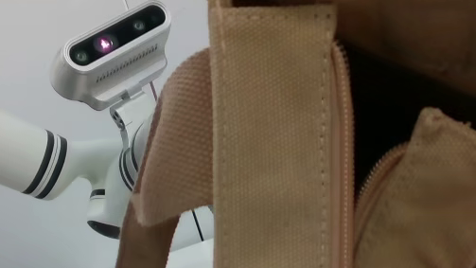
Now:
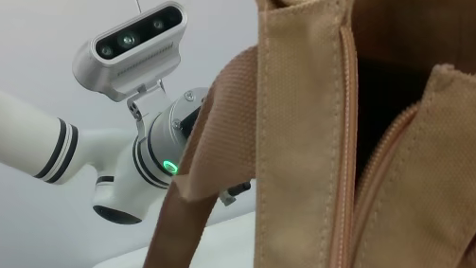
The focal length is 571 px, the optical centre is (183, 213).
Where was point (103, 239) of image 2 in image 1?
[98, 254]
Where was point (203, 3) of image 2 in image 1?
[196, 11]
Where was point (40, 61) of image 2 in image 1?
[29, 73]
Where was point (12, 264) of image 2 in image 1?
out of view
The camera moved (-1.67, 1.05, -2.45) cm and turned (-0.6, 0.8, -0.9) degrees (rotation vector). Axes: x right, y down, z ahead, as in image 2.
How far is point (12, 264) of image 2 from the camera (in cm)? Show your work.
Same point in image 1: out of view, so can't triangulate
Estimated depth ≈ 86.5 cm
